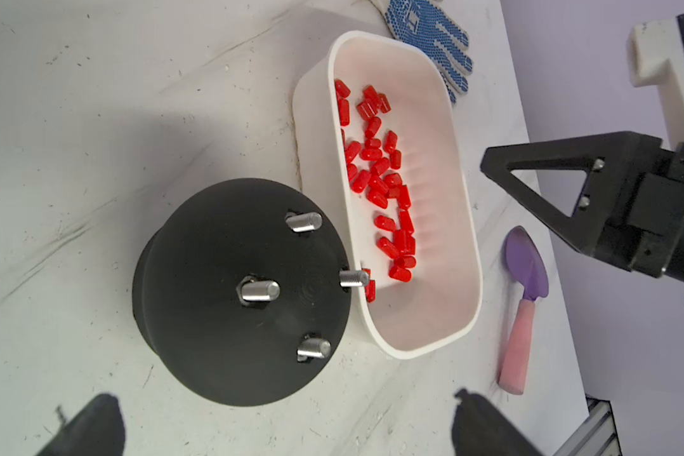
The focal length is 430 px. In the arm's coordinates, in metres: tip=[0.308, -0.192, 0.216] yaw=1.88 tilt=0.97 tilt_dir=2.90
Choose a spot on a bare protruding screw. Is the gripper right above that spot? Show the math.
Bare protruding screw: pixel (303, 222)
Spot straight below the gripper: (86, 359)
Gap right in the picture ≈ 0.065 m
Gap up in the picture ≈ 0.063 m
Picture right, in the arm's axes = (cos(yaw), sin(yaw)) = (cos(1.88), sin(1.88)) = (-0.304, 0.953)
Picture up, in the arm's axes = (-sin(yaw), cos(yaw)) = (-0.953, -0.304)
Move = gap right · picture right + gap up · picture up = 0.065 · (-0.304, 0.953) + 0.063 · (-0.953, -0.304) = (-0.080, 0.043) m
Target = tip + move = (0.308, -0.192) + (-0.080, 0.043) = (0.228, -0.149) m
Length of the move = √((-0.080)² + 0.043²) = 0.091 m
Lined up (within 0.02 m)? 0.091 ≥ 0.02, so no
